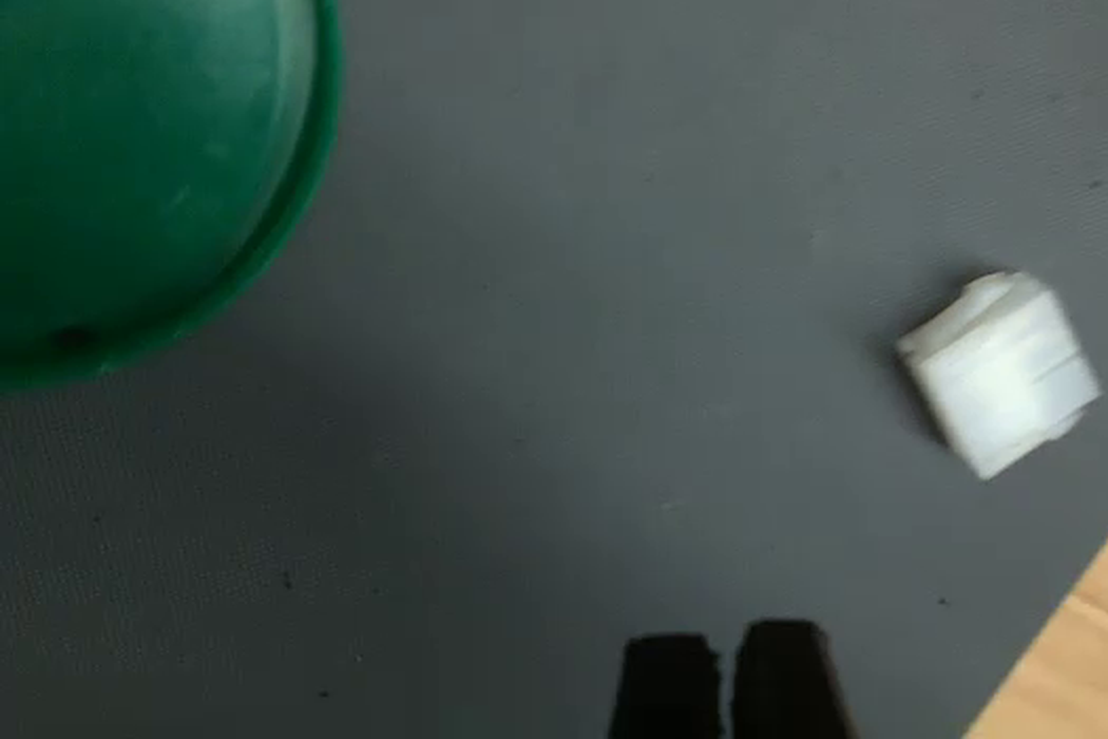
I'm about to grab the white terminal. How wide is it? Roughly is fine.
roughly 3 centimetres
closer one? the white terminal / the green lid
The green lid, it seems.
